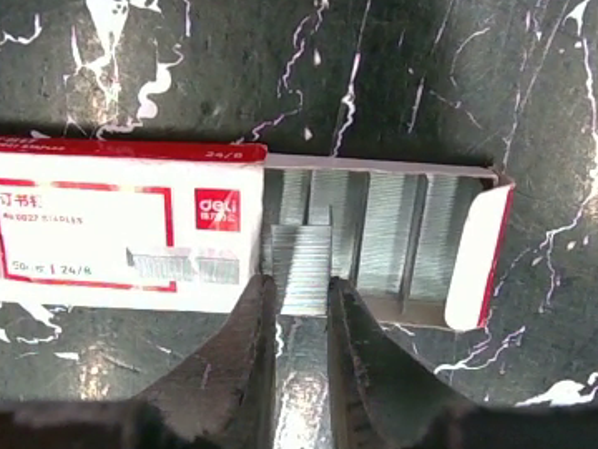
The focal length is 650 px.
Operator: Is the spot at pixel column 487, row 52 in front of the spot at pixel column 87, row 368, as seen from the camera? Reply YES or NO.
Robot: YES
Operator: Please compute the straight-line distance between the red-and-white staple box seen at column 117, row 223 and the spot at pixel column 487, row 52. I need it in cm.
Robot: 8.9
Operator: What is the depth value of the red-and-white staple box seen at column 117, row 223? I need it in cm.
Robot: 14.7
